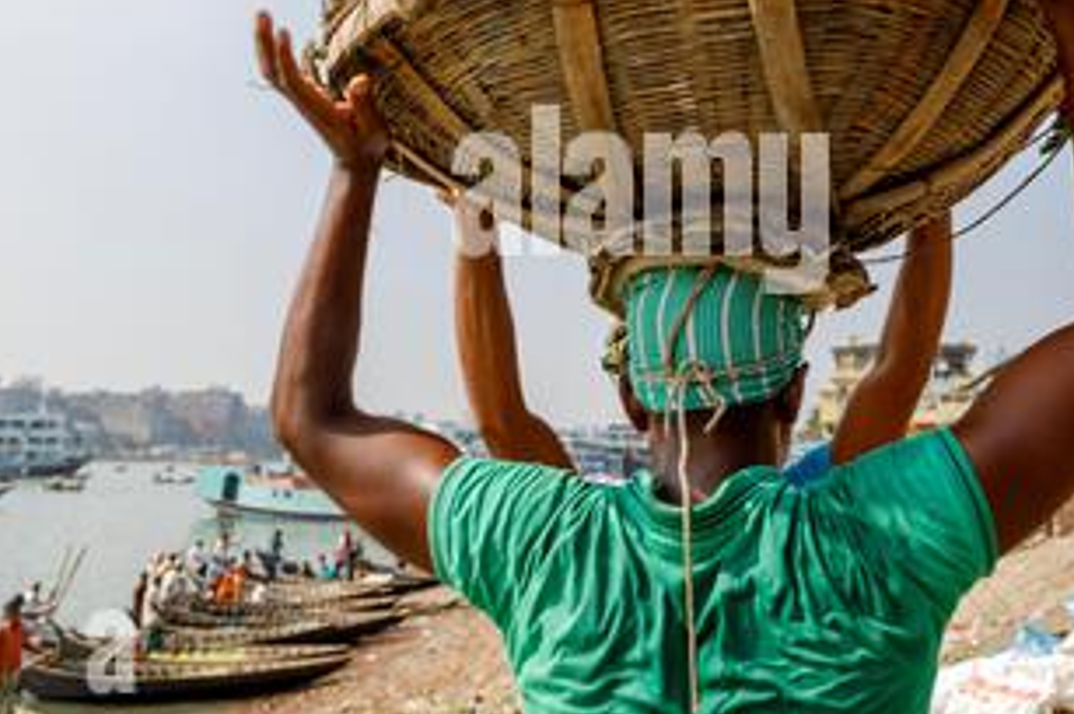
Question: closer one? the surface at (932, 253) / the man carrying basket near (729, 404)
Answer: The man carrying basket near (729, 404), I think.

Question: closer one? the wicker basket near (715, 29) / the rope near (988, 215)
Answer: The wicker basket, I think.

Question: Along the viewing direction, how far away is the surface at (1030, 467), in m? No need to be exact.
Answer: Roughly 1.1 m from the viewpoint.

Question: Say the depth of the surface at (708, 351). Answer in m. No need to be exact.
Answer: That's 1.2 m.

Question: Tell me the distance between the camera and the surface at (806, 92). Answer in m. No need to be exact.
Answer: It's 1.2 m away.

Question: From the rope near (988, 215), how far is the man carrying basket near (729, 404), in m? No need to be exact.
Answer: Around 0.4 m.

